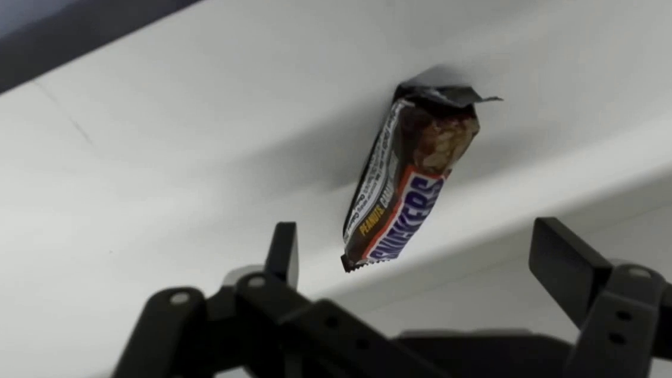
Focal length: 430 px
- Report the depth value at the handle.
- I don't see a handle.
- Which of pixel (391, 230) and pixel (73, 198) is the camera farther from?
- pixel (391, 230)
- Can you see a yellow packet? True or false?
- false
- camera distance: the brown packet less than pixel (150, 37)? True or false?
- false
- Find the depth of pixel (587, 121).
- 22.2 centimeters
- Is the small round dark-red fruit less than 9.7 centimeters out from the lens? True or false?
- There isn't a small round dark-red fruit in this view.
